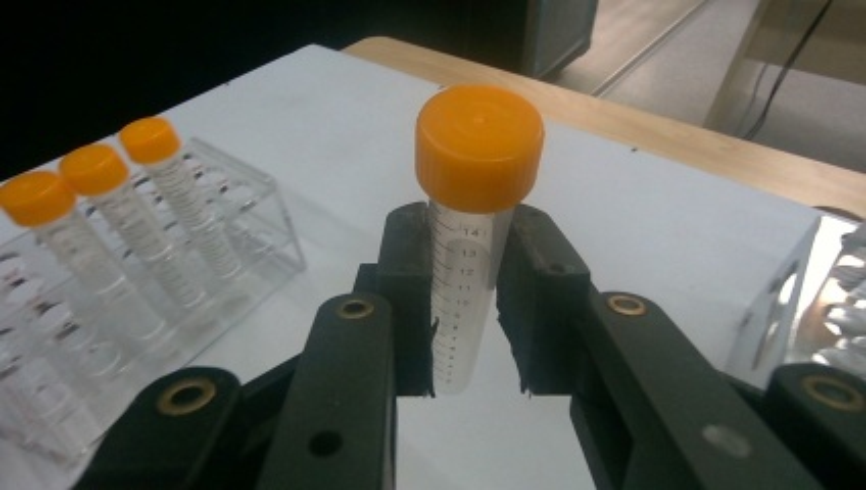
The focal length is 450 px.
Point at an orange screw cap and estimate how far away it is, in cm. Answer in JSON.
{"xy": [94, 170], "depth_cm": 16.8}
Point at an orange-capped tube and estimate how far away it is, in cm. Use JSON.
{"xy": [478, 129], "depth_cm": 6.1}
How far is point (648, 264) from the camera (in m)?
0.28
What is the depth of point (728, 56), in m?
2.06
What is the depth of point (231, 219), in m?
0.23
